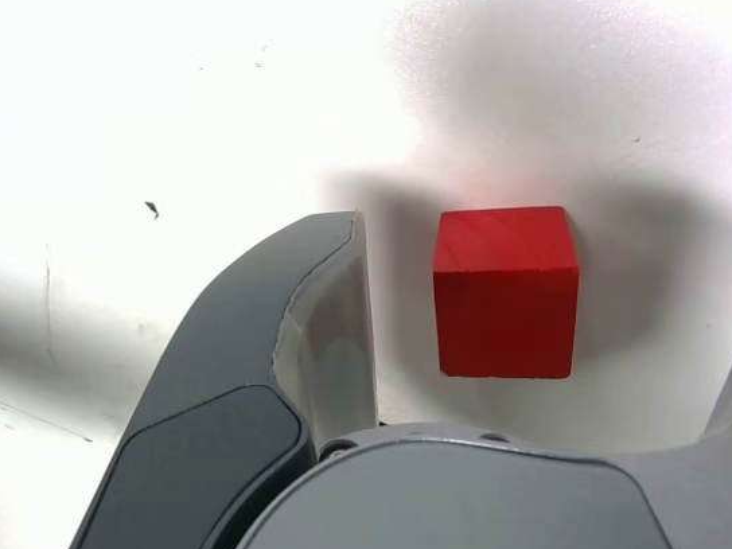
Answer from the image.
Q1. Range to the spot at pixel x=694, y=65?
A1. ~0.142 m

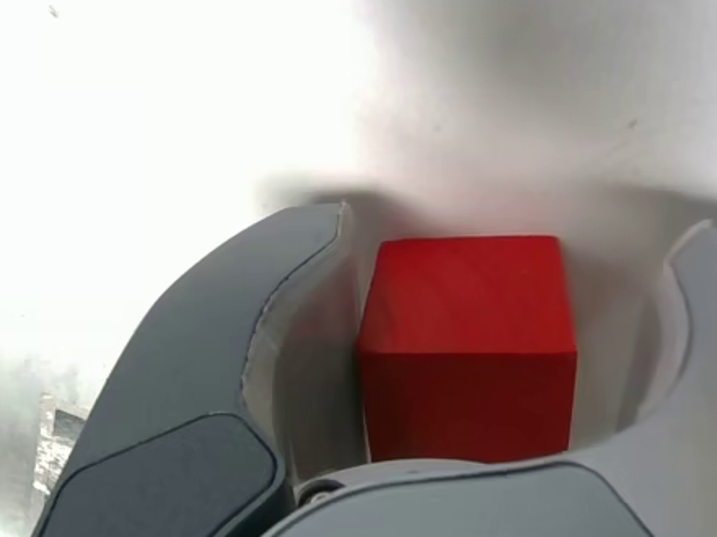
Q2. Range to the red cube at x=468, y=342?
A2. ~0.113 m

